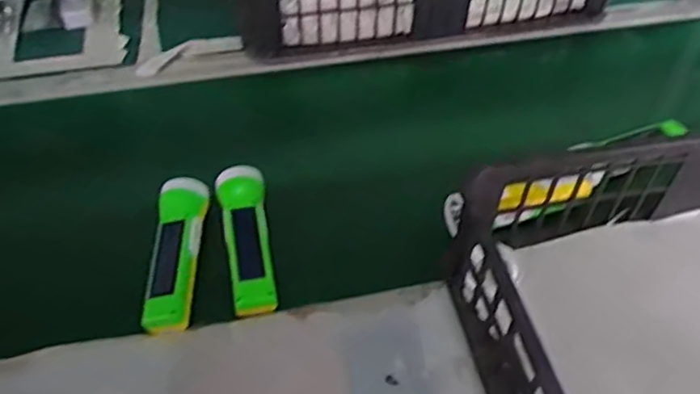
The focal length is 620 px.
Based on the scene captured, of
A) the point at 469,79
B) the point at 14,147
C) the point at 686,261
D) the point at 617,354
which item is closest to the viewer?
the point at 617,354

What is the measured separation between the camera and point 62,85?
0.832 meters

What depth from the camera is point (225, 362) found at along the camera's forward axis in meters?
0.562

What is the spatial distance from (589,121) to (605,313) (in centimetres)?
55.7

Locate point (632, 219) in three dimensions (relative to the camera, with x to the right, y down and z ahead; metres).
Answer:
(0.310, 0.024, 0.678)

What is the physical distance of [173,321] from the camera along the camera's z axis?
23.04 inches

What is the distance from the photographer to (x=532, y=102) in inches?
41.22

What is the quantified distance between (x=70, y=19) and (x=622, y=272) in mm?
816

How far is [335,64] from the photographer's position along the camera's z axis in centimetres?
90.8

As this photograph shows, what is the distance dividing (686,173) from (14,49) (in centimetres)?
81.4

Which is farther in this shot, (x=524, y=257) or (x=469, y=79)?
(x=469, y=79)

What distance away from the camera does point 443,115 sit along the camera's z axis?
39.77 inches

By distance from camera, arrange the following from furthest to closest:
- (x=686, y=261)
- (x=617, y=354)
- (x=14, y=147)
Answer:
(x=14, y=147)
(x=686, y=261)
(x=617, y=354)

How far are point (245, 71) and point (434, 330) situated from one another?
48.0 cm

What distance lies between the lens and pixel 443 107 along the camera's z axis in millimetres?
1001

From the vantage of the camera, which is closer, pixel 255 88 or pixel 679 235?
pixel 679 235

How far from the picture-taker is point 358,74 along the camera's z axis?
0.931m

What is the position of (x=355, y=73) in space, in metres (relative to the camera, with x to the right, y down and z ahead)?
(0.008, -0.185, 0.929)

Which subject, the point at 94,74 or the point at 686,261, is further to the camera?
the point at 94,74

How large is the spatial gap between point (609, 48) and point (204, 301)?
771mm

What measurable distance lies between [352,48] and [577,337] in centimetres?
51.2

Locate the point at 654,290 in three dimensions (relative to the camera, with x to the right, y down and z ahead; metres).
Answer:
(0.315, 0.097, 0.639)

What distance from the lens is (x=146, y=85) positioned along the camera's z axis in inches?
33.19
